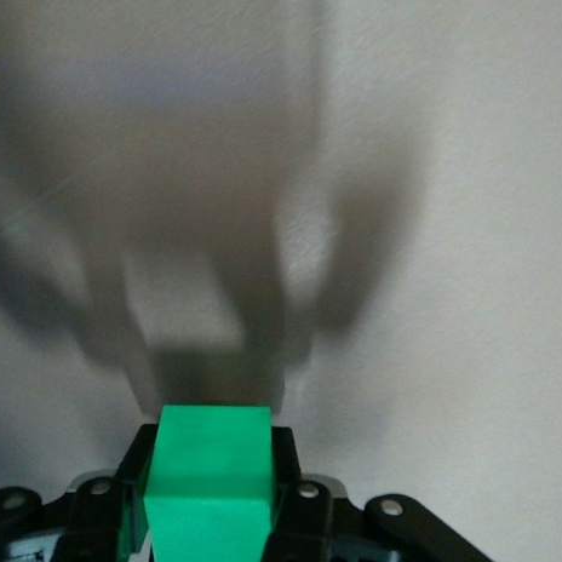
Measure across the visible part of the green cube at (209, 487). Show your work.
True span: about 3.3 cm
Opposite edges: (147, 487), (273, 487)
Span in the image = 273 - 147 = 126 px
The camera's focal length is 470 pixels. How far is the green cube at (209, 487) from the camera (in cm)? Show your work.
Distance from the camera = focal length * true span / span in the image = 470 * 3.3 / 126 = 12.3 cm
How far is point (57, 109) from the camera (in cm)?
11.3
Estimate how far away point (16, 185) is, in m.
0.12
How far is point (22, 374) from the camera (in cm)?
16.3
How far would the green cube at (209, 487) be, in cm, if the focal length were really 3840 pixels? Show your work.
Distance from the camera = focal length * true span / span in the image = 3840 * 3.3 / 126 = 100.6 cm
